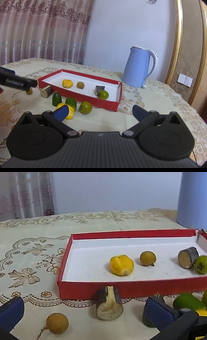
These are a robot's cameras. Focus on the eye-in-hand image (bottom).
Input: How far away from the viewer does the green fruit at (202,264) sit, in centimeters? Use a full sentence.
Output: The green fruit at (202,264) lies at roughly 31 centimeters from the camera.
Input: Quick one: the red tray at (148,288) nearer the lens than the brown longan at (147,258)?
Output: Yes.
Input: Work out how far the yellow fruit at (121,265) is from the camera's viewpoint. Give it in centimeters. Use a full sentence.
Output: From where the picture was taken, the yellow fruit at (121,265) is about 32 centimeters away.
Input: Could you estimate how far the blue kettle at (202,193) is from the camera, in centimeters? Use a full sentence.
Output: The estimated depth of the blue kettle at (202,193) from the camera is 50 centimeters.
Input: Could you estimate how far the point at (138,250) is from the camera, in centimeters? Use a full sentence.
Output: Looking through the camera, the point at (138,250) is about 42 centimeters away.
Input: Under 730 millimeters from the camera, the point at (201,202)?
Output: Yes.
